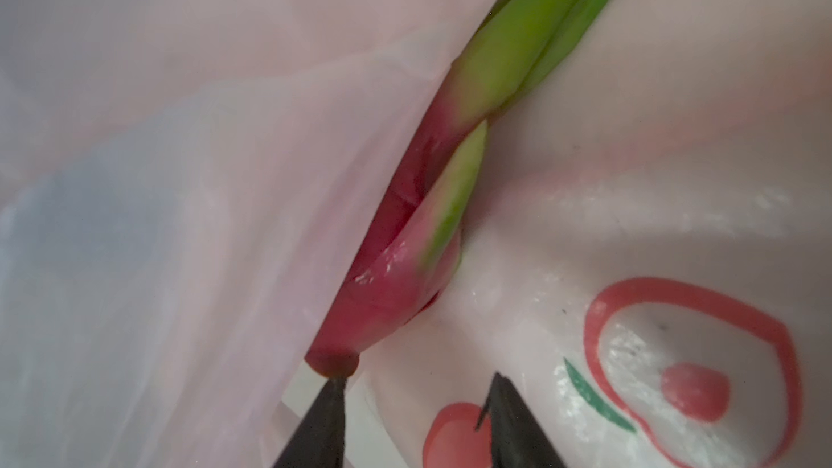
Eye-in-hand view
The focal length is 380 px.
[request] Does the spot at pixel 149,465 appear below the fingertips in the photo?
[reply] Yes.
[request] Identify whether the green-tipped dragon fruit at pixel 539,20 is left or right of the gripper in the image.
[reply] Confirmed: right.
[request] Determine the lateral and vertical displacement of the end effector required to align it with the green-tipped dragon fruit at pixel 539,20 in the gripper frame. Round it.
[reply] The gripper should go 4 centimeters to the right and 7 centimeters up.
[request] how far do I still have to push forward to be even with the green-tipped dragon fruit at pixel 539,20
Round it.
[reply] 7 centimeters along the approach axis.
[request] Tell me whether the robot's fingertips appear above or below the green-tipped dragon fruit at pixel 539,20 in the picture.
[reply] The robot's fingertips appear below the green-tipped dragon fruit at pixel 539,20 in the picture.
